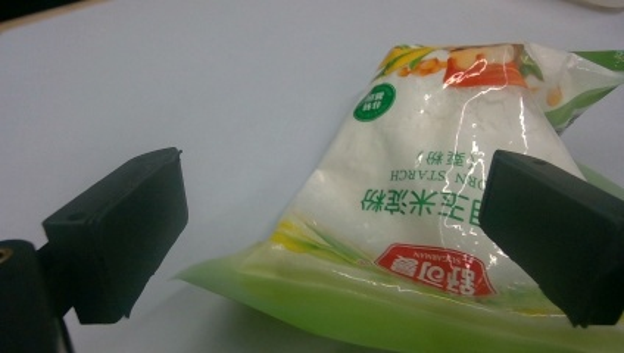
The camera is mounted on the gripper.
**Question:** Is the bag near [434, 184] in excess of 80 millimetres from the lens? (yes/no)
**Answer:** yes

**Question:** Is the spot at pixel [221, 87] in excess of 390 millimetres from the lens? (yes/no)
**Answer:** no

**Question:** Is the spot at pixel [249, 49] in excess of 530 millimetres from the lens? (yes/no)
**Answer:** no

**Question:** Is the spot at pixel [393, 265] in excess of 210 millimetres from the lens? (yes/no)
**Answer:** no

